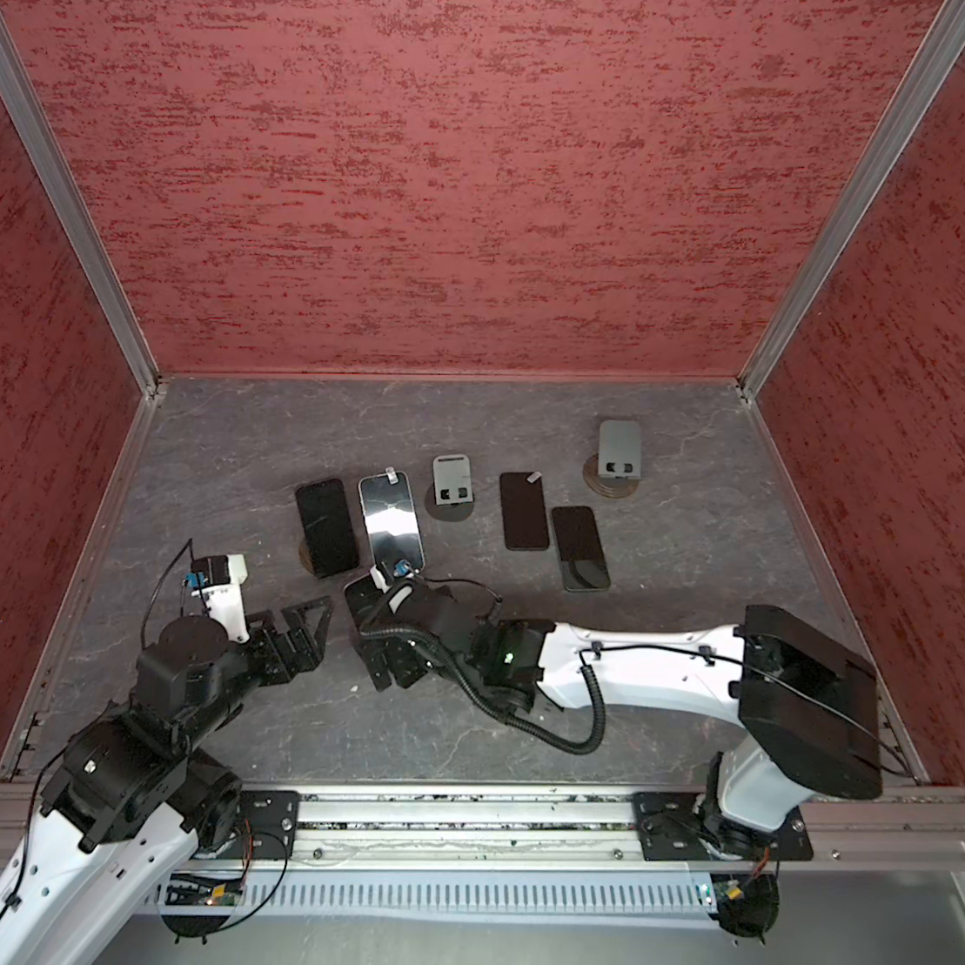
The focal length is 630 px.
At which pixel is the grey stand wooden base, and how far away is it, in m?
(613, 473), 1.027 m
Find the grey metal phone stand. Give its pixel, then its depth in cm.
(451, 497), 100.5 cm
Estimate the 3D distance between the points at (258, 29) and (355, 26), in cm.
12.2
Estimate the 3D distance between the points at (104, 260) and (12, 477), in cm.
40.1
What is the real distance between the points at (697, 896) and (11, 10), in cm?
133.8
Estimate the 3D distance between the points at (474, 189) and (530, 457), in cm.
45.6
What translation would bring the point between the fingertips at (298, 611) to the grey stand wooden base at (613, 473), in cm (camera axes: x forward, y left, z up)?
28.8, -45.7, 14.5
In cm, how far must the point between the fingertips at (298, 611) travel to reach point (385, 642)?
11.0
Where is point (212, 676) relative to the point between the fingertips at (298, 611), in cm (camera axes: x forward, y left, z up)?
-19.6, 3.5, -0.2
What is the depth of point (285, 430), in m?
1.157
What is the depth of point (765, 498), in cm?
107.0
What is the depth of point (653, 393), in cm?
121.4
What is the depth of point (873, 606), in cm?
93.9
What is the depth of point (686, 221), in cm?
100.0
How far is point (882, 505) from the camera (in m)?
0.923
